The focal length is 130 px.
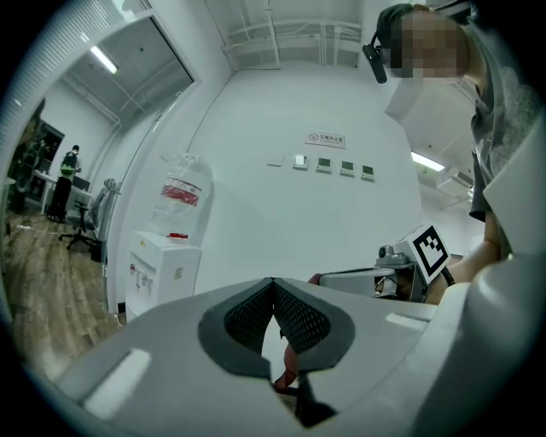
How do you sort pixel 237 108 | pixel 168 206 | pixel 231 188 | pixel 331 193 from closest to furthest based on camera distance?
1. pixel 168 206
2. pixel 331 193
3. pixel 231 188
4. pixel 237 108

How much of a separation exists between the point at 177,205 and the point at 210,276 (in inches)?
17.11

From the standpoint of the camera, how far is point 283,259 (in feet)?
2.048

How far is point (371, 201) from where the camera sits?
60.6cm

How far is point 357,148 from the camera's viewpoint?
683 mm

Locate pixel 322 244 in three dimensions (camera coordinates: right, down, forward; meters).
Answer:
(0.239, 0.138, 0.608)

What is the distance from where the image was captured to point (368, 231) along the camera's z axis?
1.894ft

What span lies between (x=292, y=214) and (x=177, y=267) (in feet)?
2.076

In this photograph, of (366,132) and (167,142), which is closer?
(366,132)

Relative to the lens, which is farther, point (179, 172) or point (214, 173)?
point (214, 173)

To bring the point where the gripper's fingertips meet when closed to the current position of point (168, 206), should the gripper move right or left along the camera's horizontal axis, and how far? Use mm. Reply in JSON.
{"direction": "left", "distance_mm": 506}

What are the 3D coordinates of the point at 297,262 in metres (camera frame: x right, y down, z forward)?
(0.117, 0.226, 0.609)

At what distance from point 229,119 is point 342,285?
130.7cm

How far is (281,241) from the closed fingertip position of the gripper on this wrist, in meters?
0.540

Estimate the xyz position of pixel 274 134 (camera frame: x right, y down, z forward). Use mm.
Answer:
(5, -567, 802)

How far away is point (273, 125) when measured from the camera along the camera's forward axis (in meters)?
0.823

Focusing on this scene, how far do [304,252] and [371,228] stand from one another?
375mm

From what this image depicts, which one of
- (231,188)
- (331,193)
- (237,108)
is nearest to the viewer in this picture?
(331,193)

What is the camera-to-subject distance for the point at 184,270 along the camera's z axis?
0.566 metres

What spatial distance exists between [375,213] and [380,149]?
0.463 m

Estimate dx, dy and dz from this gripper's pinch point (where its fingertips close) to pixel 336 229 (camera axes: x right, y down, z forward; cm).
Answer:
(30.9, 1.0, 50.1)

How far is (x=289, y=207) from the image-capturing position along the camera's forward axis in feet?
2.214

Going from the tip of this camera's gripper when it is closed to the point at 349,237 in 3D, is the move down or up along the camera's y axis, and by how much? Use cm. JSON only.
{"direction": "down", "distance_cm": 5.3}

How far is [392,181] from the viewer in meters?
0.604

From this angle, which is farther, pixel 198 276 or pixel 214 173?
pixel 214 173

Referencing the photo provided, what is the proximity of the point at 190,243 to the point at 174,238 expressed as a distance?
0.439 feet

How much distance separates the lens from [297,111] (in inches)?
32.56
